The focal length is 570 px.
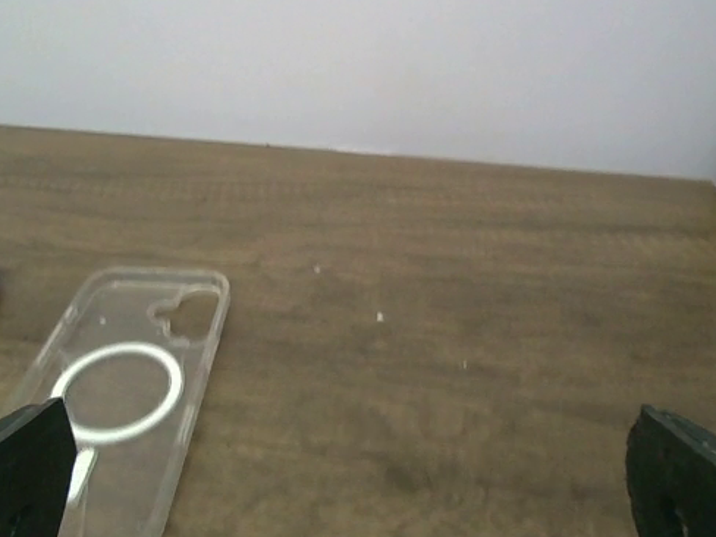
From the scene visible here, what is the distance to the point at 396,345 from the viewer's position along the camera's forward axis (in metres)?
0.29

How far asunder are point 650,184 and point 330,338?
31.6 cm

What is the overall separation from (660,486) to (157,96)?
504mm

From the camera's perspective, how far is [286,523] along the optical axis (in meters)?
0.21

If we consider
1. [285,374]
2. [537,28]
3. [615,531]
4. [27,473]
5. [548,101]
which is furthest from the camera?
[548,101]

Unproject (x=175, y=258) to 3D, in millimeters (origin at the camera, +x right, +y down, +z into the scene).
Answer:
(-108, -6, 337)

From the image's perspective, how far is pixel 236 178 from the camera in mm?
424

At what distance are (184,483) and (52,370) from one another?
9.1 centimetres

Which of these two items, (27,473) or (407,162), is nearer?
(27,473)

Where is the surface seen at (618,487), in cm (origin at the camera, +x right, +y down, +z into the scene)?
(10.2, 8.6, 22.9)

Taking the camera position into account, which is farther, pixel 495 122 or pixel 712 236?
pixel 495 122

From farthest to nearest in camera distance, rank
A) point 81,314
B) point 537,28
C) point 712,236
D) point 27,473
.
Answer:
point 537,28, point 712,236, point 81,314, point 27,473

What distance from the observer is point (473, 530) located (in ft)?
0.69

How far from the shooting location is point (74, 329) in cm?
28.1

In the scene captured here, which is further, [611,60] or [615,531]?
[611,60]

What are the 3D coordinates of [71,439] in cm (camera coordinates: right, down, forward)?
(-4.9, 2.9, 9.8)

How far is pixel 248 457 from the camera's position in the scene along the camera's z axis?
230 millimetres

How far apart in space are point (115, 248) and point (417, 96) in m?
0.28

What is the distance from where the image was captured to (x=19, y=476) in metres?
0.08

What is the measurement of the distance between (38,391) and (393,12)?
1.198 ft

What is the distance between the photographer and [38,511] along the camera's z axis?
0.09 m

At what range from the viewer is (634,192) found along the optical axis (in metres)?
0.44

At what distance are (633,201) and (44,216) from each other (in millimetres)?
417
